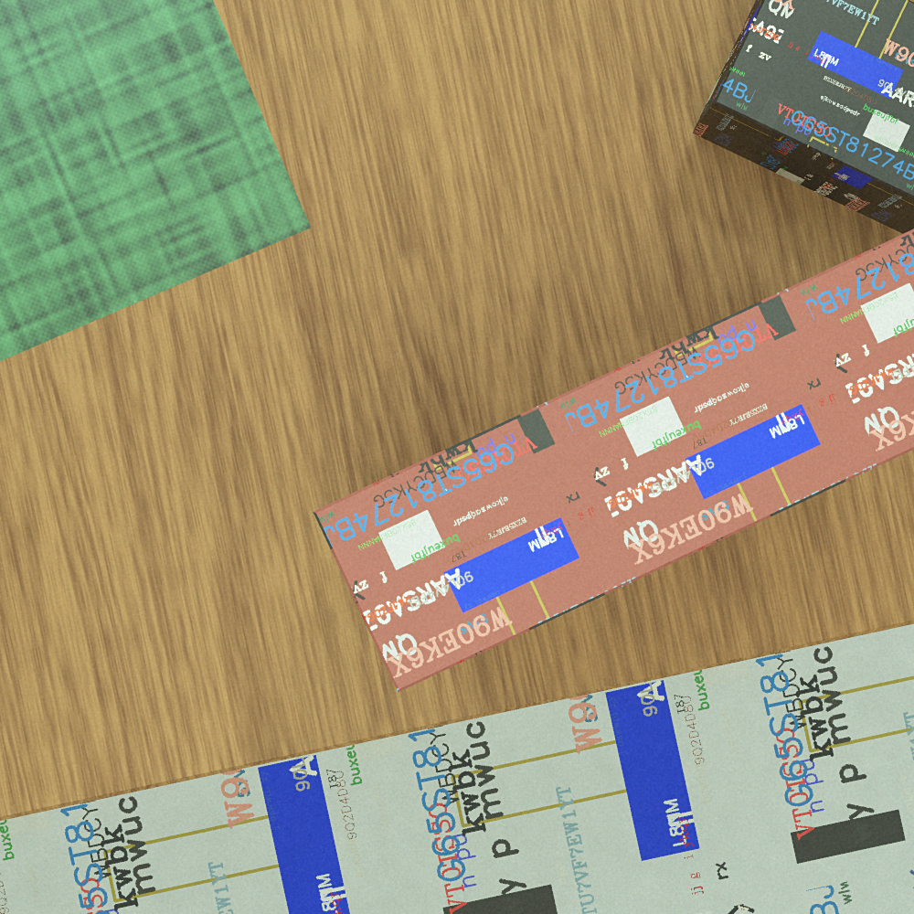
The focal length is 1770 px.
Comparing the spot at pixel [884, 16] and the box at [633, 468], the more distant object is the spot at pixel [884, 16].
The range from the camera to the spot at pixel [732, 465] is 505mm.
The spot at pixel [859, 248] lies at roughly 767mm from the camera.
